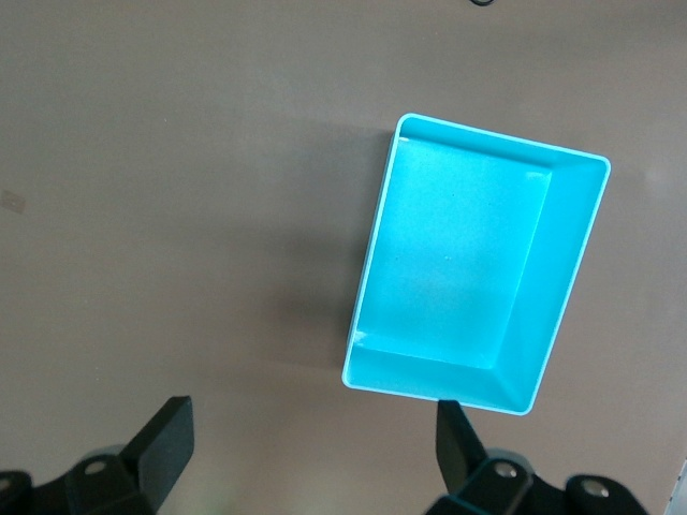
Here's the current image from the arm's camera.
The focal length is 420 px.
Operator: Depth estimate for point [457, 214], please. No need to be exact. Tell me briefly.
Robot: Close to 553 mm.
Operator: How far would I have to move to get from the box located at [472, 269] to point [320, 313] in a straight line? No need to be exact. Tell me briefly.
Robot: Close to 218 mm.
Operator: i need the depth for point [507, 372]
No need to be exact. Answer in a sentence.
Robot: Its depth is about 572 mm.
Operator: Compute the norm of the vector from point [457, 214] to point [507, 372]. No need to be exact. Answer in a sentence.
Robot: It's about 230 mm.
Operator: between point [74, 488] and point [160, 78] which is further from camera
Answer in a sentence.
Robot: Point [160, 78] is more distant.
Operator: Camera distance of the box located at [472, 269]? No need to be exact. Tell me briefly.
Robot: Approximately 569 mm.
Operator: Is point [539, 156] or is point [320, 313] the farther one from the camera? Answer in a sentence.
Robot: It's point [320, 313].
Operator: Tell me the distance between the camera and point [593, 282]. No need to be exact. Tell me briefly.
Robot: Roughly 583 mm from the viewpoint.
